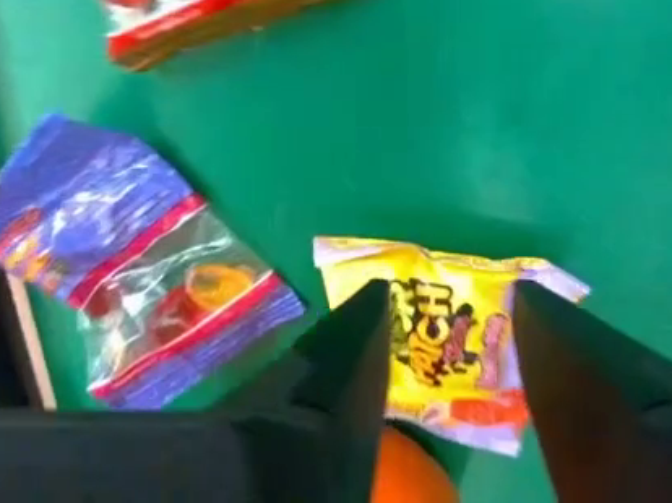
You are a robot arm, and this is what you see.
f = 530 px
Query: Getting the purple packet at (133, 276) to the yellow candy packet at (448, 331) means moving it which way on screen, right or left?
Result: right
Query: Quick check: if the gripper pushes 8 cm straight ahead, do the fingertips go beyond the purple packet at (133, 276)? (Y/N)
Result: Y.
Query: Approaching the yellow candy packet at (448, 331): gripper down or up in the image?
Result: down
